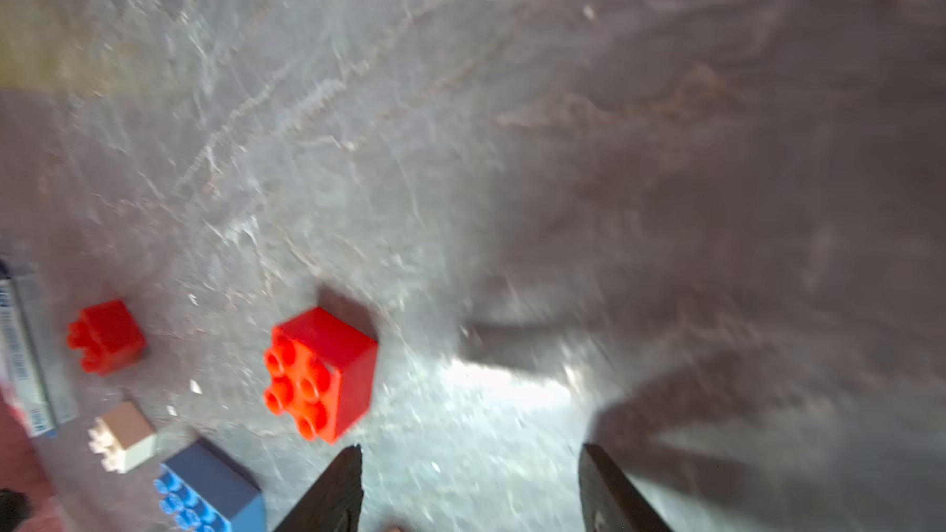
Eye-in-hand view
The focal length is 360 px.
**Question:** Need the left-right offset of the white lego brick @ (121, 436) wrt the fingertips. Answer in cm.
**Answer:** Left: 24.0 cm

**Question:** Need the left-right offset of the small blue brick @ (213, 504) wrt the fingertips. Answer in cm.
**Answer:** Left: 13.8 cm

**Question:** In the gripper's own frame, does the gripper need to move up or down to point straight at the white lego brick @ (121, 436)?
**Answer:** Down

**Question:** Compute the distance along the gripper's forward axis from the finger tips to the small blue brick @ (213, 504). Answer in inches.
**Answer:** 2.2 in

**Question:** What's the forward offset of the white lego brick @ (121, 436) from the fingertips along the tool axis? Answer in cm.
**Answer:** 10.7 cm

